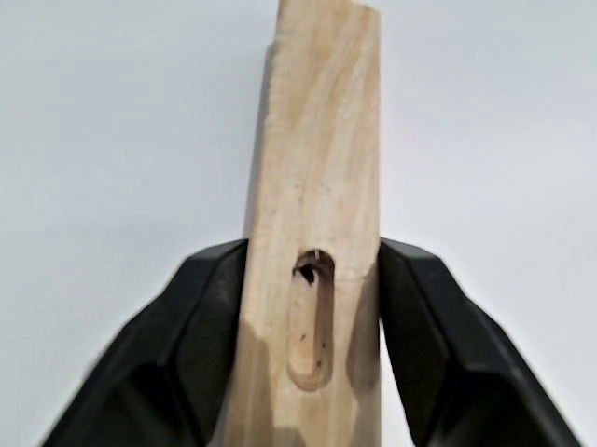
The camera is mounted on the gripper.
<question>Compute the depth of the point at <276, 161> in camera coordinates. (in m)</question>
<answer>About 0.091 m.</answer>
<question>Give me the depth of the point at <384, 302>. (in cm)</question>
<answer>Estimated at 8.1 cm.</answer>
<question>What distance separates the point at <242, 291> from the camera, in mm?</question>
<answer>Estimated at 83 mm.</answer>
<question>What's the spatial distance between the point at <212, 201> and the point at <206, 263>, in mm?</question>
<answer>Just about 42 mm.</answer>
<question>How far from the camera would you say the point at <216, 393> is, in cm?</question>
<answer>The point at <216, 393> sits about 6.8 cm away.</answer>
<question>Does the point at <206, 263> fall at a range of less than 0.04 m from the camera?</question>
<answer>No.</answer>
